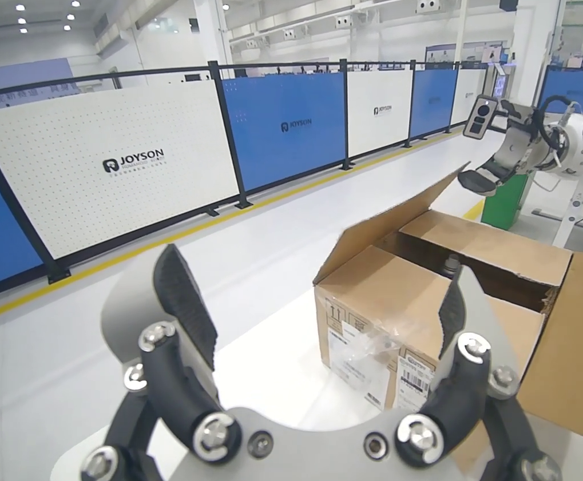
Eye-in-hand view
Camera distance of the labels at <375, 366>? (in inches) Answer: Approx. 12.5 in
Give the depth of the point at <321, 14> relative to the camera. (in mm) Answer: Approx. 7827 mm
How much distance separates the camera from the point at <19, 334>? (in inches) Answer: Approx. 59.0 in
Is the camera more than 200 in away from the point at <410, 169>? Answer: No
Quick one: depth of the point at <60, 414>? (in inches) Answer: Approx. 42.2 in
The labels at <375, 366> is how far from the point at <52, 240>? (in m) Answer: Approx. 2.327 m
